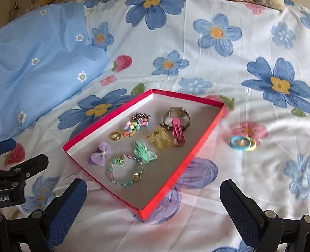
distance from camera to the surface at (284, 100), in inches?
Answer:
About 14.4 in
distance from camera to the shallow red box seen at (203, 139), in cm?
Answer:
About 26.1 cm
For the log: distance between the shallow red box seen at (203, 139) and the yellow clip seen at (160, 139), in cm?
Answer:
About 7.3 cm
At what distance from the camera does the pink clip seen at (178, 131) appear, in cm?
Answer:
About 29.0 cm
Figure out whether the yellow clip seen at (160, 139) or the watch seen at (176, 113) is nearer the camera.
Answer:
The yellow clip
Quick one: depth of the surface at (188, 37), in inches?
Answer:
About 20.9 in
